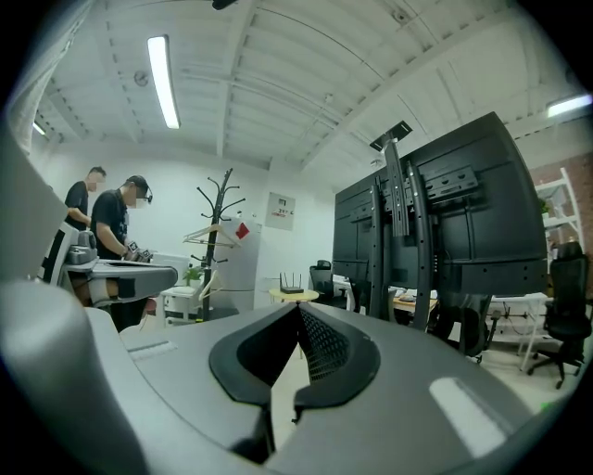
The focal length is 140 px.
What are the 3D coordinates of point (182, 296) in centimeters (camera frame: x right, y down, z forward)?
(-78.8, 41.3, 75.6)

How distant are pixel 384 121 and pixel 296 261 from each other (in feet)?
7.838

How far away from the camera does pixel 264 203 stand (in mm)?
2111

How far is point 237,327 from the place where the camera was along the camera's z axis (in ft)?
0.214

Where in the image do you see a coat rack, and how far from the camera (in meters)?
(215, 226), 0.896 meters

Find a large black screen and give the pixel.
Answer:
(463, 199)

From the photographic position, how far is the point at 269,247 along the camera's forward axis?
2059 mm

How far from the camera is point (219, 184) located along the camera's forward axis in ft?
6.518

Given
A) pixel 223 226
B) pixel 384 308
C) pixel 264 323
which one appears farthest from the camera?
pixel 223 226

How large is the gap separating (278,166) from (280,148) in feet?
1.011

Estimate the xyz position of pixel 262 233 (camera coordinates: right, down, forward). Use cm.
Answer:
(-52.3, -4.4, 203.9)

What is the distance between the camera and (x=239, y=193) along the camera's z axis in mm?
2104

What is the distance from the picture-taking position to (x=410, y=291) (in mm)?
1236

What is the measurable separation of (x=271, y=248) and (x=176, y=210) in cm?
155.4

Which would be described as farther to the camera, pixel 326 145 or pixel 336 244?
pixel 326 145

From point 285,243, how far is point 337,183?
190.3cm

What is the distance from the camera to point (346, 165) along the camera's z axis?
236.8cm

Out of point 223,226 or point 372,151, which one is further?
point 372,151

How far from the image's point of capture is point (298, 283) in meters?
2.198
